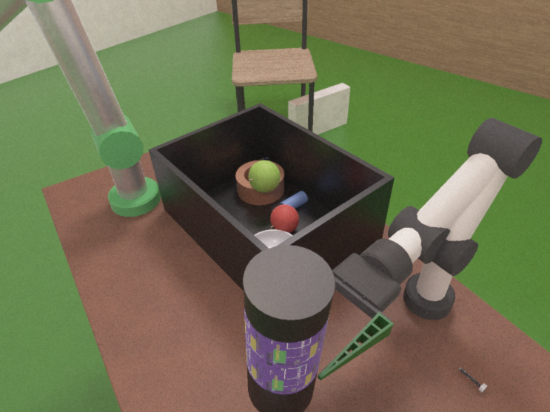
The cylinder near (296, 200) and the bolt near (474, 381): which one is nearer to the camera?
Closer: the bolt
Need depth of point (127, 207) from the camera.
That's 0.943 m.
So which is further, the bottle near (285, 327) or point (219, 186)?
It would be point (219, 186).
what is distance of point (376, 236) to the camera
0.857 m from the camera.
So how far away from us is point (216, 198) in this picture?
Approximately 1.004 m.
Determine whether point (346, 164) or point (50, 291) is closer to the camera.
Point (346, 164), I think.
